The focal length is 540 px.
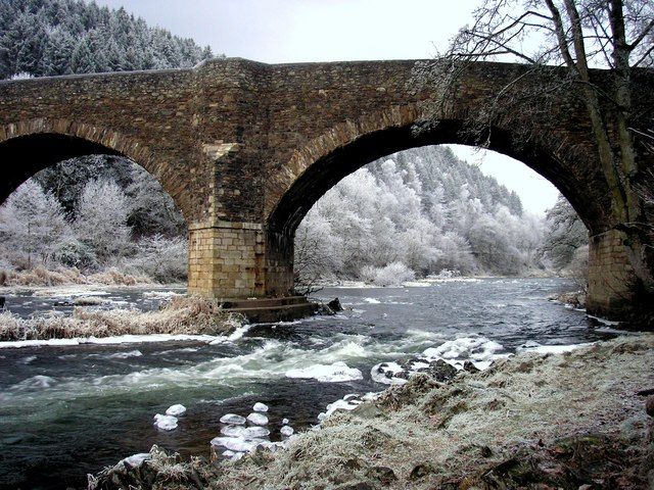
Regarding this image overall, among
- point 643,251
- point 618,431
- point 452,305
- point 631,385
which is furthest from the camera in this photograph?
point 452,305

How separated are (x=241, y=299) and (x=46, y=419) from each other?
7.72 m

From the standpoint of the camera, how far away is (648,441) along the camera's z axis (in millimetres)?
2602

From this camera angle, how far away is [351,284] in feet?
125

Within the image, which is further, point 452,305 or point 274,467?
point 452,305

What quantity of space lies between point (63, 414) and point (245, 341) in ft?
17.1

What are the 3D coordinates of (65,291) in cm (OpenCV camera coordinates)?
(-1152, 205, 2372)

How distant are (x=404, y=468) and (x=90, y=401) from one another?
4.33m

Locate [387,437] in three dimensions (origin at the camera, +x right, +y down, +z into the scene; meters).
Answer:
(0.39, 1.23, 3.45)

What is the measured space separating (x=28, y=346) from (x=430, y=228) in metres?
59.8

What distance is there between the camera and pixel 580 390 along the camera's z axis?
4160 mm

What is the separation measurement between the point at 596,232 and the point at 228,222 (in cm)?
911

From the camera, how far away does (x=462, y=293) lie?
29.0 metres

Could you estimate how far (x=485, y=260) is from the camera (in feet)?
243

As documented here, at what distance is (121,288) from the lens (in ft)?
94.7

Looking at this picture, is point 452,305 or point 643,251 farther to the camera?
point 452,305

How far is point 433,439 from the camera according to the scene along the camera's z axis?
3402 mm

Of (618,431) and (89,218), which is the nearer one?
(618,431)

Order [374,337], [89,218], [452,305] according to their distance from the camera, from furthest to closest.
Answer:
[89,218] → [452,305] → [374,337]

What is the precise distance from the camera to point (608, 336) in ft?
34.2

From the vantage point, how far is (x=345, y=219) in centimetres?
4234

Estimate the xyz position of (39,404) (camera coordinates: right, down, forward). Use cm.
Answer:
(-314, 174, 586)

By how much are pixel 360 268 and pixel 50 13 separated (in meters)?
59.0
